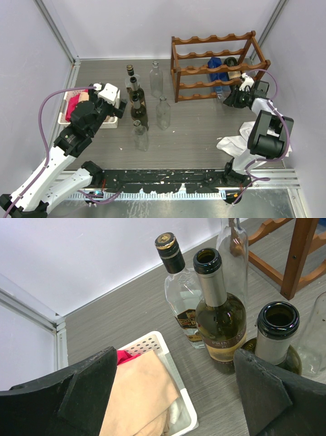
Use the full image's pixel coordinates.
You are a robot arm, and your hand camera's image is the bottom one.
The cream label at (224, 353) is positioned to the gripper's right.
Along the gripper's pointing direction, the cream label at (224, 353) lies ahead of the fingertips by 0.09 m.
